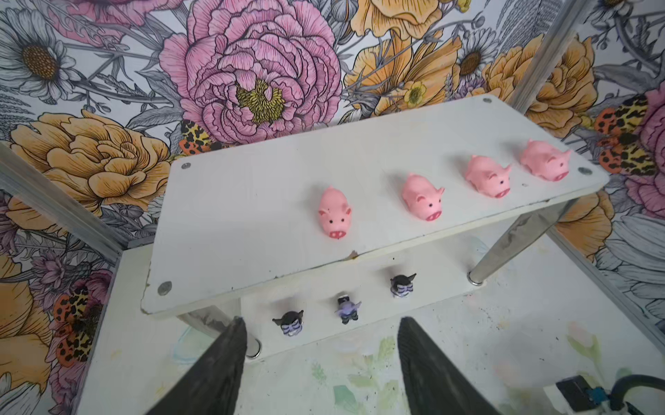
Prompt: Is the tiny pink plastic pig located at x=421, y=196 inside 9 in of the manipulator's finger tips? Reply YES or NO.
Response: YES.

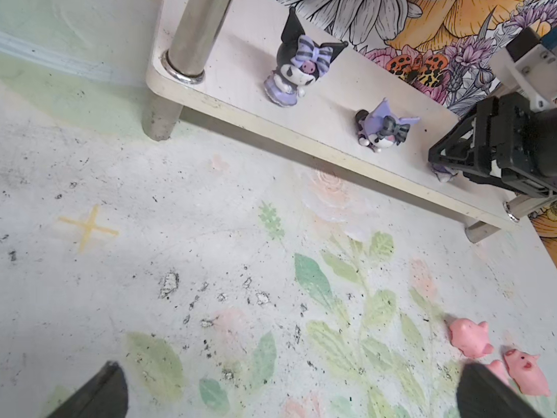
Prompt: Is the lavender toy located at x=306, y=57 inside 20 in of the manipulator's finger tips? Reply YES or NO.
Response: YES.

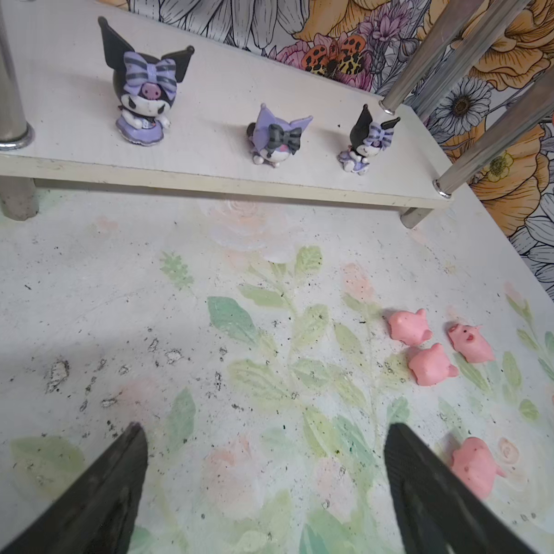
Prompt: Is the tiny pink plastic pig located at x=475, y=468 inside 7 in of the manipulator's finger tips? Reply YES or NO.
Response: NO.

